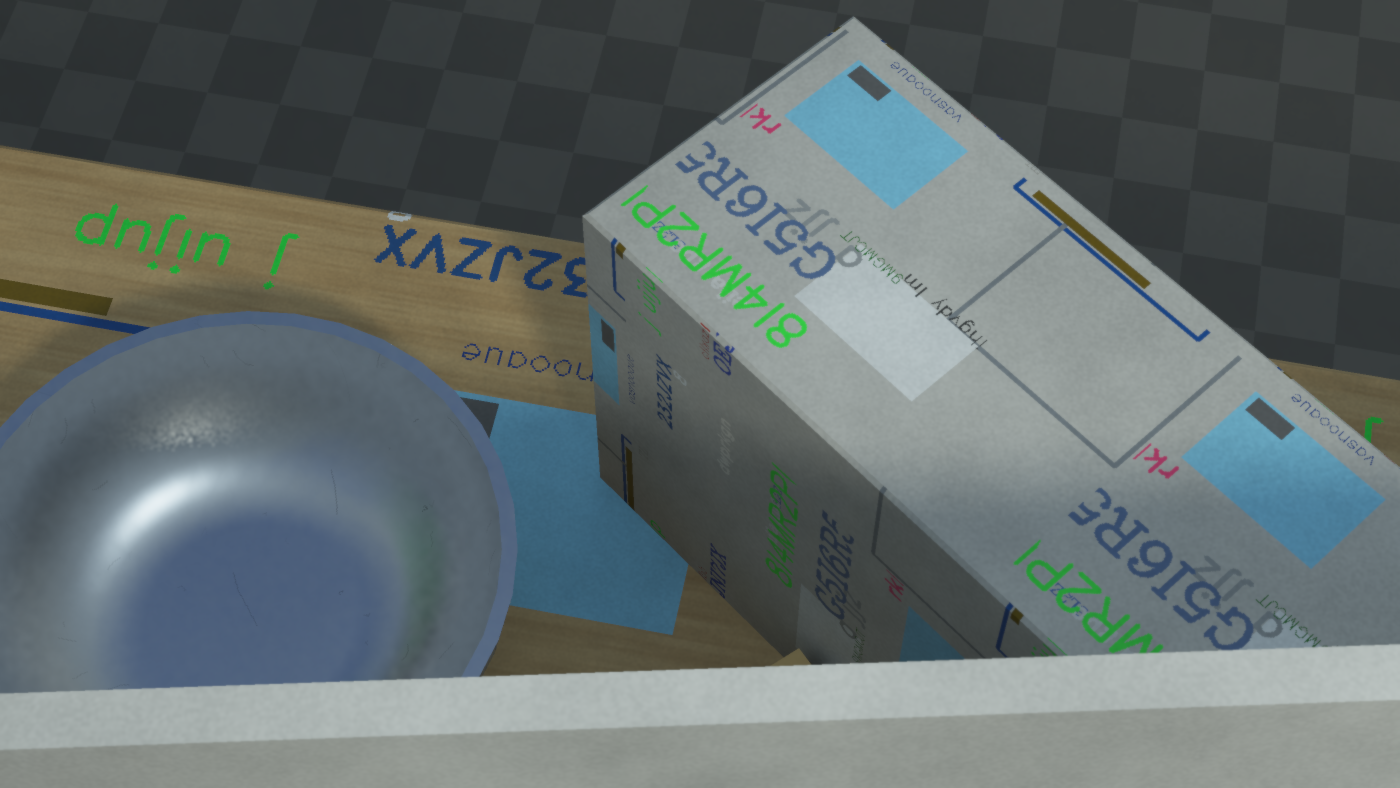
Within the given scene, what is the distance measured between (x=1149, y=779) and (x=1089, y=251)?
0.417 feet

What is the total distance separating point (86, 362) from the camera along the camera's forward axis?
0.48 metres

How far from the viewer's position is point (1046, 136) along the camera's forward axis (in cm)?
156.9

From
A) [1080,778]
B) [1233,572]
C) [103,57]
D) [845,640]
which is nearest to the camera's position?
[1080,778]

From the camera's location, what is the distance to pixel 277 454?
0.50m

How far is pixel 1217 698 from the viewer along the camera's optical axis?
0.30 metres

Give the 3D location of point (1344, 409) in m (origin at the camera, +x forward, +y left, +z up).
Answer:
(0.514, -0.136, -0.003)

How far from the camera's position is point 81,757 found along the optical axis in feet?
0.97

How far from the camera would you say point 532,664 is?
48.3 cm

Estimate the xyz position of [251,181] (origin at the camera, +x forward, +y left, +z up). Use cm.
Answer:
(155.0, 28.6, 13.5)

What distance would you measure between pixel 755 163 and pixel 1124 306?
0.07 meters

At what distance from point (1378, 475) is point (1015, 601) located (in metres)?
0.07

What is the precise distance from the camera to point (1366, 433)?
511 millimetres

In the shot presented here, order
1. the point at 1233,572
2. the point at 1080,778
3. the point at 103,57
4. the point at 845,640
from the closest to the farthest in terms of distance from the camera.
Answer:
1. the point at 1080,778
2. the point at 1233,572
3. the point at 845,640
4. the point at 103,57

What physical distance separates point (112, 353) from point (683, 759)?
0.22 metres

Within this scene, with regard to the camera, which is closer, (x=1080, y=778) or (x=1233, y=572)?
(x=1080, y=778)

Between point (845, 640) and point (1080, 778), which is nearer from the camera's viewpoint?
point (1080, 778)

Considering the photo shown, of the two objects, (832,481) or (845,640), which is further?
(845,640)

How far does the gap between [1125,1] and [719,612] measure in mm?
1211

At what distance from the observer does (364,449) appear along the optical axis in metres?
0.50

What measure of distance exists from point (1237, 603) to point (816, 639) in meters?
0.10

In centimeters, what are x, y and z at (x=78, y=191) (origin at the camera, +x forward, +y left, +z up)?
(54.2, 13.8, 4.5)

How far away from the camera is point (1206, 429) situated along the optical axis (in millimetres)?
400
